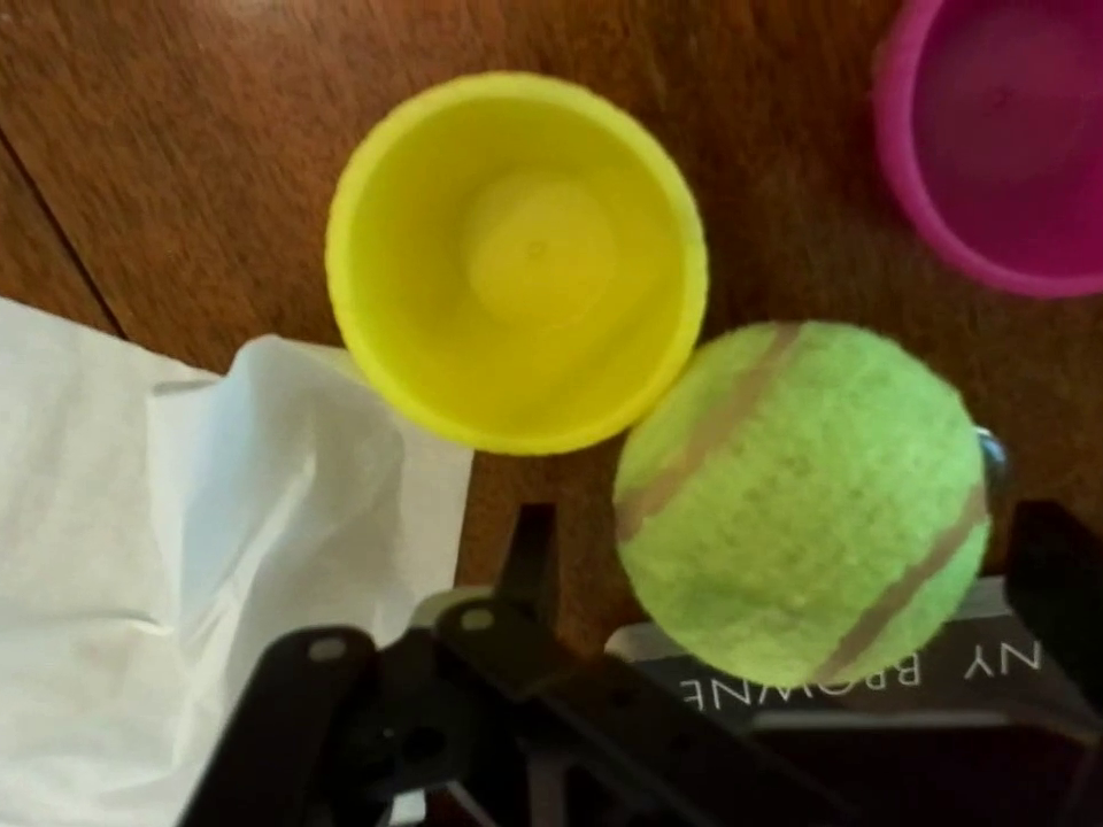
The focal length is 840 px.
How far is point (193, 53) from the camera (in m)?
0.151
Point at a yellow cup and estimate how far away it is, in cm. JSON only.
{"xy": [538, 248], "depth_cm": 16.0}
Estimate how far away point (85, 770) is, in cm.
14.8
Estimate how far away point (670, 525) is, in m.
0.129
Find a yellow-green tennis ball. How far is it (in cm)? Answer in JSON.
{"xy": [808, 504], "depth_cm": 12.0}
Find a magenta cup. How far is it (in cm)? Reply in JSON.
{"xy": [1003, 102], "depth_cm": 15.2}
